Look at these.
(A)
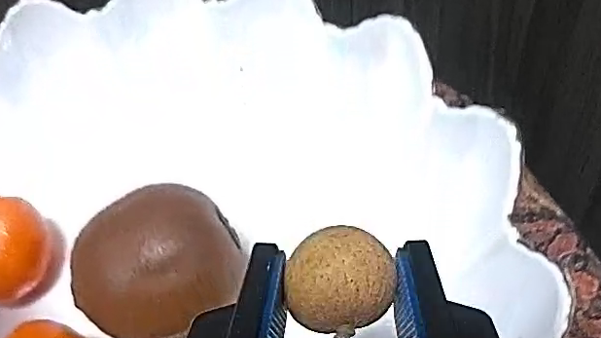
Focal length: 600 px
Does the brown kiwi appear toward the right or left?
Left
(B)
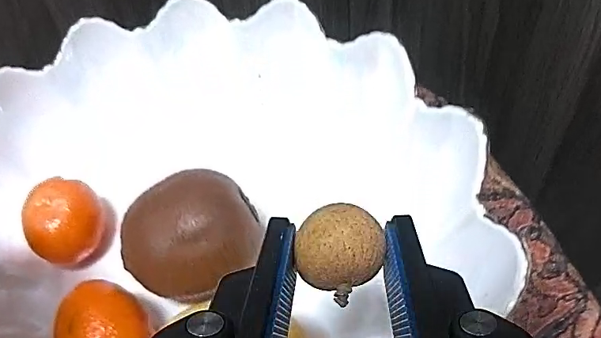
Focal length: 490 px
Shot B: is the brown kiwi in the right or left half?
Left
